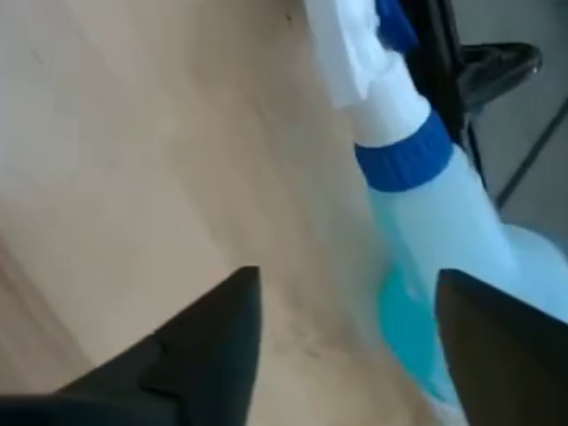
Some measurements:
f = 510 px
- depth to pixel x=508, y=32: 229 cm
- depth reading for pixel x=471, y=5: 203 cm
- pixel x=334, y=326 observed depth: 23 cm
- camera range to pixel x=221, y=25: 17 cm
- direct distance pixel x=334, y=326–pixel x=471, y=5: 215 cm
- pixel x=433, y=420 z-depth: 30 cm
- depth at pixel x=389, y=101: 16 cm
